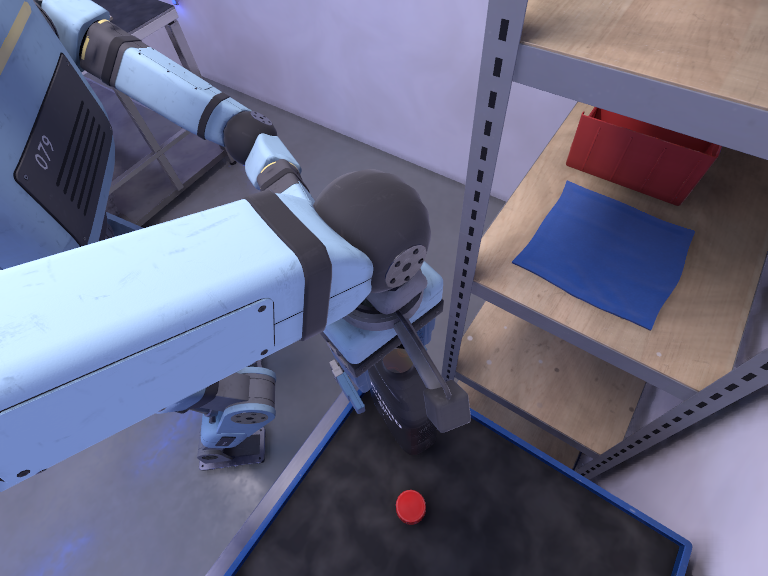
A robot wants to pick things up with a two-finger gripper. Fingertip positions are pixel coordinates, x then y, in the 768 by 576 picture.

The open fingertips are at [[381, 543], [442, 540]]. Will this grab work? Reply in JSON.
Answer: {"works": false, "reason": "misses"}

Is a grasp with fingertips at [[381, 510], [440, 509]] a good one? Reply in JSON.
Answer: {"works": true}

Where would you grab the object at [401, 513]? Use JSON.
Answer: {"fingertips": [[389, 509], [432, 507]]}

